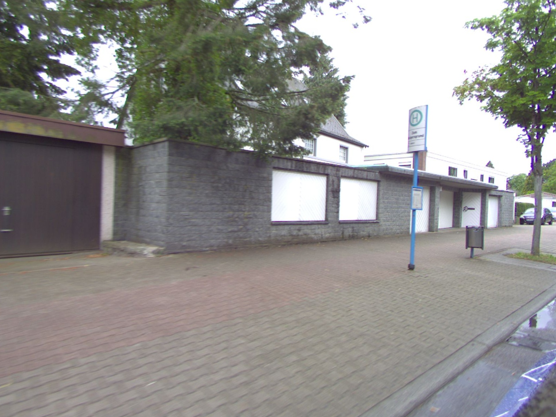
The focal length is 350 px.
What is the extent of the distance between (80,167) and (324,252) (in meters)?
6.08

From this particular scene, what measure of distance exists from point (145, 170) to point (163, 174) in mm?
809

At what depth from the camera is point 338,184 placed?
36.9 feet

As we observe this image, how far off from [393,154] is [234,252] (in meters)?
32.5

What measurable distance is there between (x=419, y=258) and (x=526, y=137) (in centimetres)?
552

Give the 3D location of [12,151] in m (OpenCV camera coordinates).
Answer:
(-5.38, -1.12, 6.66)

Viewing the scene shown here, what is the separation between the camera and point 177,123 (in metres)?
6.69

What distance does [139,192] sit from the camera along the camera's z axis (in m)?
7.99

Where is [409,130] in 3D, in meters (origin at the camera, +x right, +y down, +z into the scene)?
(2.79, -1.61, 7.56)

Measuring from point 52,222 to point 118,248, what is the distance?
1.54 m

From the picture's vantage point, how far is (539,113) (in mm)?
10623

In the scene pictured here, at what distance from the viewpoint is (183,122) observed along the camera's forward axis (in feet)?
22.1

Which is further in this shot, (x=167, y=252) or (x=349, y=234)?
(x=349, y=234)

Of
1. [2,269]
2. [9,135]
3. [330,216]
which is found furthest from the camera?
[330,216]

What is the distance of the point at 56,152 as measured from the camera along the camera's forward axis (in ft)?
23.6

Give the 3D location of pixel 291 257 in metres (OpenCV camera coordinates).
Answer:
(0.29, 1.05, 7.75)

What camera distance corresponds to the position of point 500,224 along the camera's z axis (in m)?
23.6

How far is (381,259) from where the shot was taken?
27.6 ft

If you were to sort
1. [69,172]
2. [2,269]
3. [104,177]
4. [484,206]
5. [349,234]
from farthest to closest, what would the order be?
[484,206] → [349,234] → [104,177] → [69,172] → [2,269]

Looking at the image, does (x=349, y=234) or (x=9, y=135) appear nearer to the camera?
(x=9, y=135)

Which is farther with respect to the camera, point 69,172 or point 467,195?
point 467,195

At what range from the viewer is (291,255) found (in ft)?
26.4

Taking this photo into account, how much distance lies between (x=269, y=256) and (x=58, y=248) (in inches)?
183
